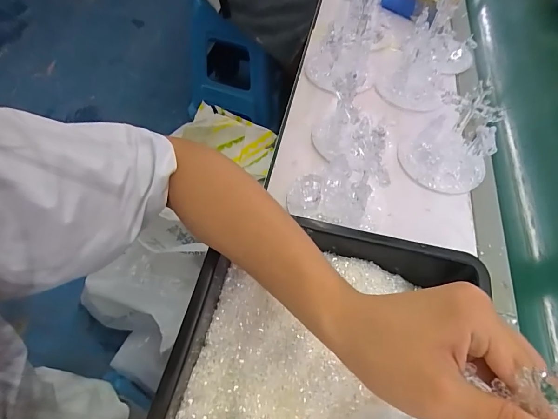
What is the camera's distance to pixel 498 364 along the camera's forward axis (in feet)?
0.624

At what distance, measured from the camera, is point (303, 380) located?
315 millimetres

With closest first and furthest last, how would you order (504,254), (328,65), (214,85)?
(504,254), (328,65), (214,85)

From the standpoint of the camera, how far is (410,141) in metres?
0.573

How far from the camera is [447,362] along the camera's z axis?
0.624 ft

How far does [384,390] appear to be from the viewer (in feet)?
0.667

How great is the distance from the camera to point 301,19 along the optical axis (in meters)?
1.070

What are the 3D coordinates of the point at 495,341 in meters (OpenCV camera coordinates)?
(0.117, 0.071, 0.190)

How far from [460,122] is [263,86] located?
1.196 metres

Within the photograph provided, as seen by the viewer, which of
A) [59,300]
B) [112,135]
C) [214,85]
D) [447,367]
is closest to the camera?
[447,367]

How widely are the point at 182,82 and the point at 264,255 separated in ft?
4.964

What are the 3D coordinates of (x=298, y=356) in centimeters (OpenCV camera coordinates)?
(1.8, 13.8, 32.9)

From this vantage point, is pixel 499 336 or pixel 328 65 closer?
pixel 499 336

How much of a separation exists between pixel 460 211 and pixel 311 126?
261 millimetres

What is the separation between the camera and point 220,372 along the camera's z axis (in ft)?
1.052

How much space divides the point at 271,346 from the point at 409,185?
1.035ft

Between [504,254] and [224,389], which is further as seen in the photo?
[504,254]

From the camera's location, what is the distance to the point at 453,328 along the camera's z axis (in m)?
0.196

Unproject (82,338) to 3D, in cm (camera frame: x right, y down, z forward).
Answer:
(-59.9, 39.1, 106.5)

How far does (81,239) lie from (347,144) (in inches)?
15.35

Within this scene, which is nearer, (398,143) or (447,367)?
(447,367)

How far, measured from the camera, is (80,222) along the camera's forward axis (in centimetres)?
31.0

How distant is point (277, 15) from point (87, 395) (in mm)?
1107
